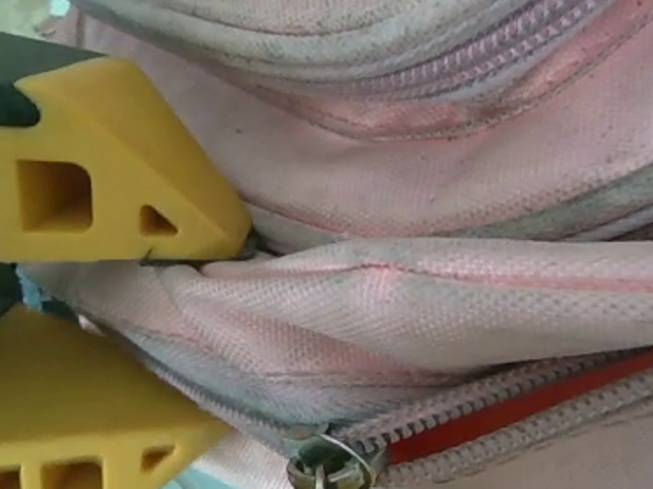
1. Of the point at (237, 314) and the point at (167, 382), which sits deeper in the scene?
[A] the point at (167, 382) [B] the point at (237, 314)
[A] the point at (167, 382)
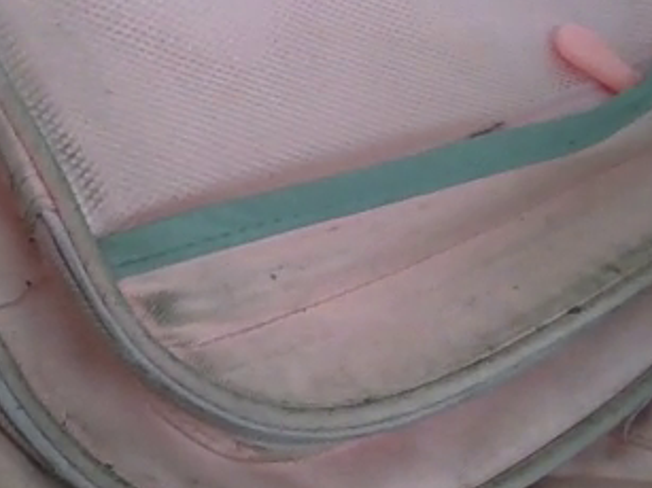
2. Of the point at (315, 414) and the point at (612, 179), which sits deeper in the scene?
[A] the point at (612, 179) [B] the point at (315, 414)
[A] the point at (612, 179)
